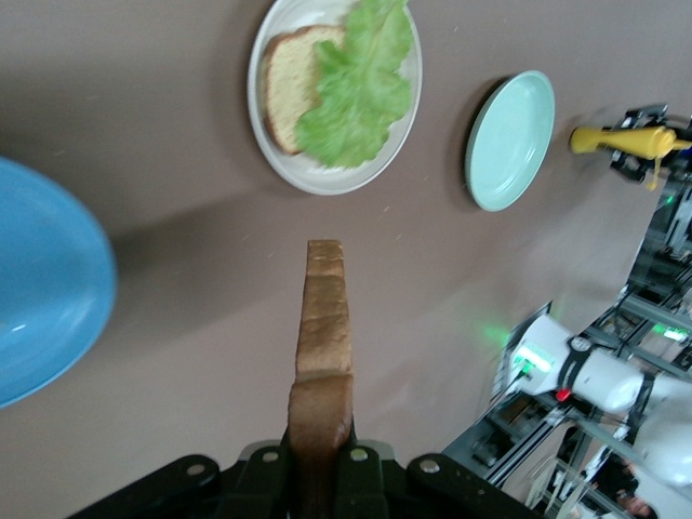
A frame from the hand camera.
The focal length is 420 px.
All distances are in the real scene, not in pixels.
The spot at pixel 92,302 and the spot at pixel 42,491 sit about 208 millimeters from each other.
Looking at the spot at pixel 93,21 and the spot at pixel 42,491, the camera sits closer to the spot at pixel 93,21.
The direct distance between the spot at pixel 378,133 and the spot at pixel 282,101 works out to 111 millimeters.
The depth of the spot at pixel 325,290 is 177 millimeters.
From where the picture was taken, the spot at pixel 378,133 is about 434 millimeters away.
